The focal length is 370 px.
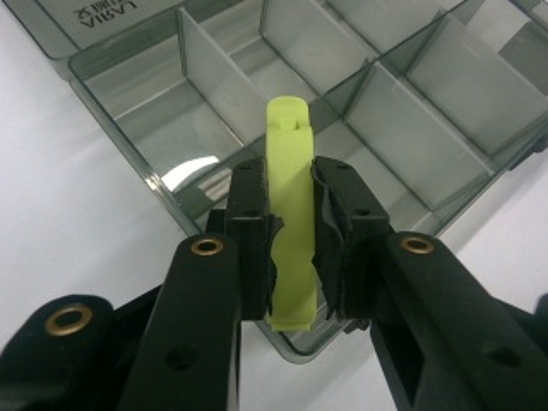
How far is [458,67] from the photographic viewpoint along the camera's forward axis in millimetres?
174

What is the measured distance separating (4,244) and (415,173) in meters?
0.17

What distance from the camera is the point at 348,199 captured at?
0.275 ft

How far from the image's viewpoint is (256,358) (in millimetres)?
141

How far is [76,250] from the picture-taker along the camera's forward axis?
0.14 meters

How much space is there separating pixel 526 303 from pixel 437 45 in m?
0.12

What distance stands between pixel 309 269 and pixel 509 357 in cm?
5.2

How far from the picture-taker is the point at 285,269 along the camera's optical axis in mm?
98

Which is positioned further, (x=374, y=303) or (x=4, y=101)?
(x=4, y=101)

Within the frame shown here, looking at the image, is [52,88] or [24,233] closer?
[24,233]

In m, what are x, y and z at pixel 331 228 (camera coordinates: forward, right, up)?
(0.086, 0.013, -0.005)

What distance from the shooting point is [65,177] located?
0.510 feet

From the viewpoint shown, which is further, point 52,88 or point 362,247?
point 52,88

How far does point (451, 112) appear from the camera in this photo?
19.1 centimetres

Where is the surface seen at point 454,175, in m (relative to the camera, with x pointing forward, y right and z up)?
(0.150, 0.072, 0.012)

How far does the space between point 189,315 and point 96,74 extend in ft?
0.39

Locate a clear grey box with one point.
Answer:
(502, 110)

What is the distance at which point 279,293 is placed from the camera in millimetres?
98
